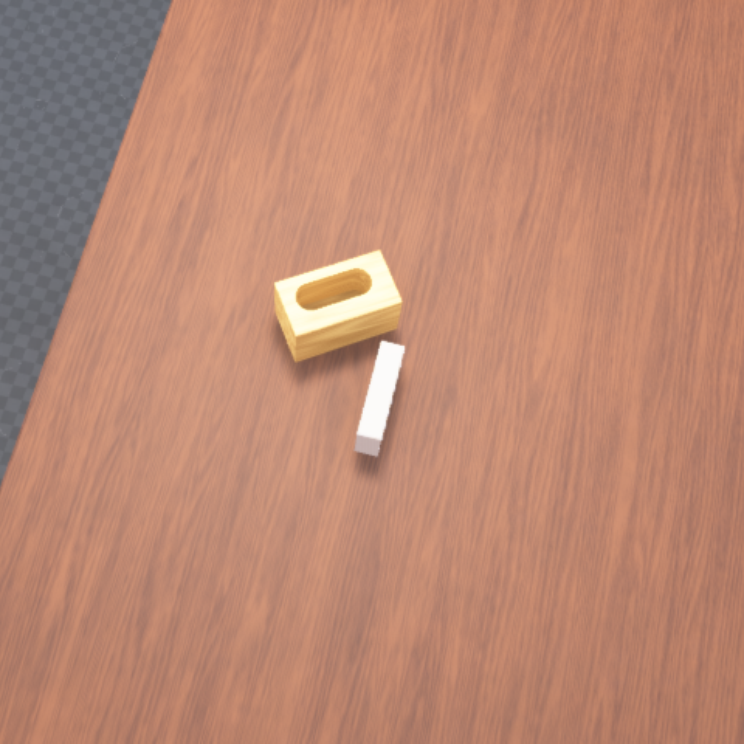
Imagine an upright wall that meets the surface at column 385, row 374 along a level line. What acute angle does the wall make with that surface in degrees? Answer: 90
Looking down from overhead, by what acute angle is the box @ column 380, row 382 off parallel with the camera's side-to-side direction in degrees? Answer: 76
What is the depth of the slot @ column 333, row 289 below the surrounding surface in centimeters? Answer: 3.2
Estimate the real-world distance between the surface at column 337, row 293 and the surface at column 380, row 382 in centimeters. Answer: 7.9
